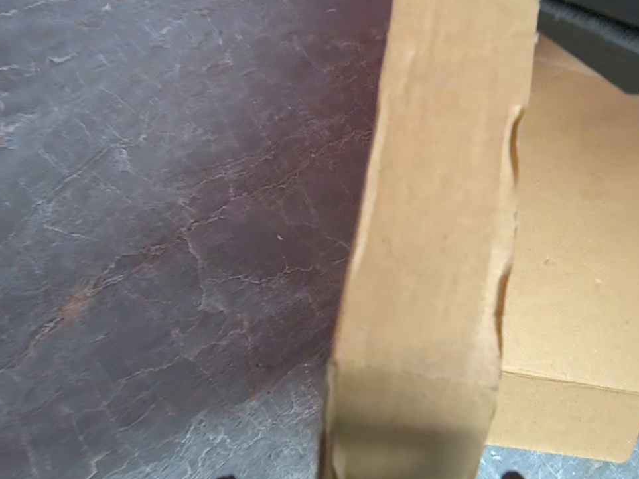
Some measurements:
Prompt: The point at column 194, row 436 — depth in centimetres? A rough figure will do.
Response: 23

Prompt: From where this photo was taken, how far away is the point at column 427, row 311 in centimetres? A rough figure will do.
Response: 10

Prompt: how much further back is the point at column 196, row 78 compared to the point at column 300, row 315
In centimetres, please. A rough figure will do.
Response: 4

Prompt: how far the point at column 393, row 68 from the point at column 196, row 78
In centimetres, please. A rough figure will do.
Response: 21

